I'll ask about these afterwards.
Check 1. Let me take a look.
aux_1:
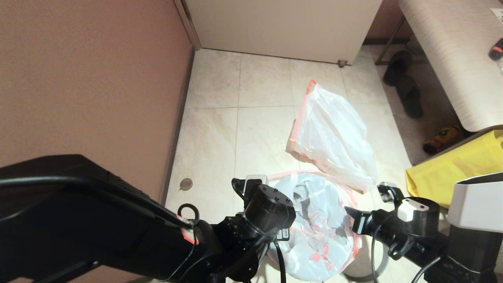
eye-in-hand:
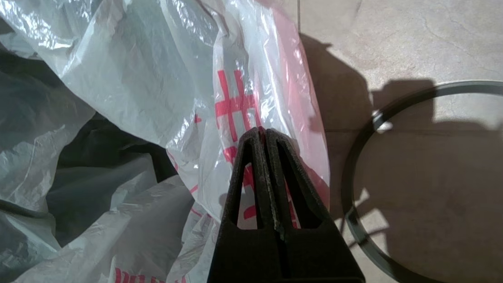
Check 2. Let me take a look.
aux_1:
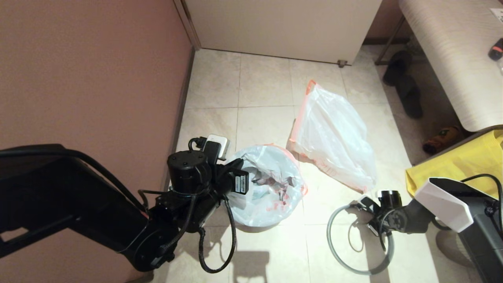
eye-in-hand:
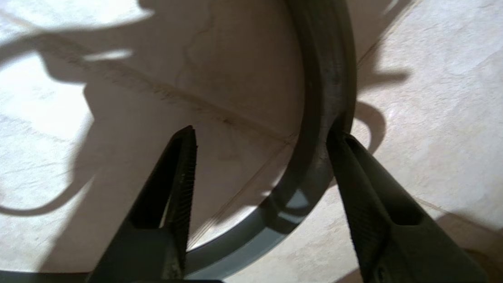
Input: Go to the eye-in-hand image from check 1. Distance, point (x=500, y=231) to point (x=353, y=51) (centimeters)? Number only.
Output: 26.0
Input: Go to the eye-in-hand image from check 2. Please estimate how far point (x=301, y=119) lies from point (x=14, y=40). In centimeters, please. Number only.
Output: 11.3
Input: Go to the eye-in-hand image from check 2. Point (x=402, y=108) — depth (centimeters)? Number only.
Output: 15.4
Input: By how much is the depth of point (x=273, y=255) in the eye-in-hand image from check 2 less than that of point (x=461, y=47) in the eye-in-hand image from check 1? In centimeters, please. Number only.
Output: 9.8
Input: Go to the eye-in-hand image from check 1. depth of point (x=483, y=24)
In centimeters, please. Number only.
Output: 31.3
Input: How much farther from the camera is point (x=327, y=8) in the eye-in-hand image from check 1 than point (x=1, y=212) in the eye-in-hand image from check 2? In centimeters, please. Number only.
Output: 23.3
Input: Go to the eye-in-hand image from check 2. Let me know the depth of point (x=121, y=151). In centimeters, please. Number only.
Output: 13.4
